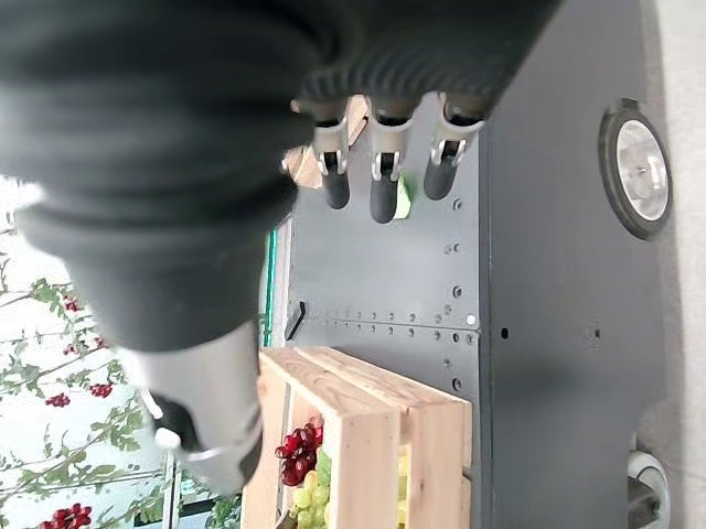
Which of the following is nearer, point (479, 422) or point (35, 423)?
point (479, 422)

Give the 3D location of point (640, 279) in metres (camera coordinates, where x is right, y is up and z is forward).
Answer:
(0.425, 0.003, 0.489)

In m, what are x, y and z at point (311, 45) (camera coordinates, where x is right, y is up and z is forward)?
(-0.004, 0.038, 0.056)

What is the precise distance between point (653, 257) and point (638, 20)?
0.40m

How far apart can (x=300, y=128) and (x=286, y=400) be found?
670 millimetres

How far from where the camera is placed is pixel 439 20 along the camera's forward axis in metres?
0.06

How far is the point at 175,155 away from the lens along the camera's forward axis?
0.152 ft

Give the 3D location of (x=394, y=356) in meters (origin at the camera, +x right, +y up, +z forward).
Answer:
(0.077, -0.101, 0.464)

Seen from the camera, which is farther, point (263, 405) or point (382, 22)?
point (263, 405)

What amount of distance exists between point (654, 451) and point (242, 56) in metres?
0.78

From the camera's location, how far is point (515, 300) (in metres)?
0.36

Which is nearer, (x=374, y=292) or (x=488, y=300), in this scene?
(x=488, y=300)

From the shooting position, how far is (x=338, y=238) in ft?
2.30

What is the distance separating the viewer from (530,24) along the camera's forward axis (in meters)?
0.07

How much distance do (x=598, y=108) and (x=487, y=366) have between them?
0.41 meters

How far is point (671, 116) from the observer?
1.838 feet

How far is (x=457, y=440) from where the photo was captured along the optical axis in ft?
1.05

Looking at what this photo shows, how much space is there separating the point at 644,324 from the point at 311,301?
58.9 centimetres

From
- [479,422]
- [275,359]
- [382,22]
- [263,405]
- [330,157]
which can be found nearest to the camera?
[382,22]

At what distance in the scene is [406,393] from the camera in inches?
13.81

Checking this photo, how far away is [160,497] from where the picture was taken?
1.11m

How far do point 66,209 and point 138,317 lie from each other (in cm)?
1.9

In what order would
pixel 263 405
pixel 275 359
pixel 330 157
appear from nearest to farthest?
pixel 330 157
pixel 275 359
pixel 263 405
